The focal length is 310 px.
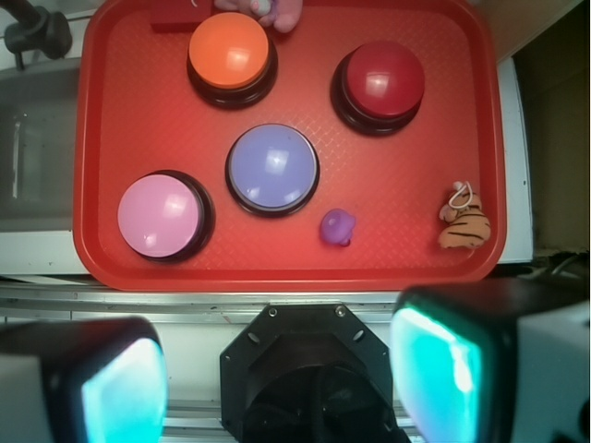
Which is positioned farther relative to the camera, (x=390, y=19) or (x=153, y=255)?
(x=390, y=19)

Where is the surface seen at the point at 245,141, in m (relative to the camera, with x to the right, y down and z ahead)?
(-0.029, -0.069, 0.251)

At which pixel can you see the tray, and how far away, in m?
(92, 138), 0.267 m

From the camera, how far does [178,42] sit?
27.8cm

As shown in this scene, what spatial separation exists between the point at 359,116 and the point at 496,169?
135 mm

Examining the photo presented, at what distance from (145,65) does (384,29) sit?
0.232m

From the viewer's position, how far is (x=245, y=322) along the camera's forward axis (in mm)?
270

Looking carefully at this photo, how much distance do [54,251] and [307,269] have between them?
0.235 meters

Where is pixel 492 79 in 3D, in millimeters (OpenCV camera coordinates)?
(200, -138, 269)

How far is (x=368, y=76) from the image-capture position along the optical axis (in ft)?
0.820

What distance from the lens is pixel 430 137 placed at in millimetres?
281

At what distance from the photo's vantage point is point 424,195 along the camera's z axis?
27.9cm

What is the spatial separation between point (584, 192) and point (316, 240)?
0.818ft

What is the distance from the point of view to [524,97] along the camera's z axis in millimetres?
289

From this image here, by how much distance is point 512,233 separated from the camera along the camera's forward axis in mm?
282

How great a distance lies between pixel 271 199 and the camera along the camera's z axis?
252 mm
